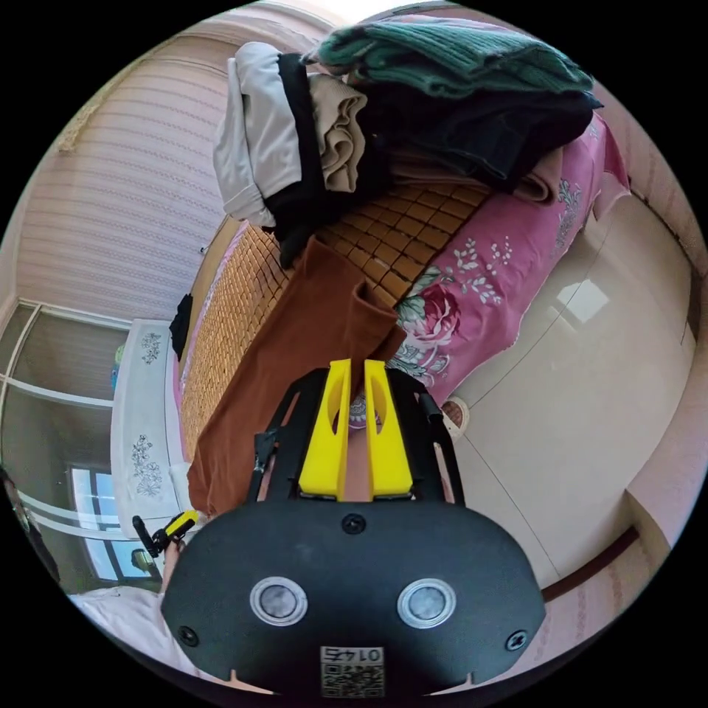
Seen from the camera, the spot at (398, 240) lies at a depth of 22.8 centimeters.
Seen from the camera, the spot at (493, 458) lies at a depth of 53.2 centimeters.
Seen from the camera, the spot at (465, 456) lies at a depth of 58.6 centimeters.
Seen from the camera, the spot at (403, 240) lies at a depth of 22.4 centimeters.
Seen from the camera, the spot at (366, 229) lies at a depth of 26.4 centimeters.
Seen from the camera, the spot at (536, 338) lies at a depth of 48.6 centimeters.
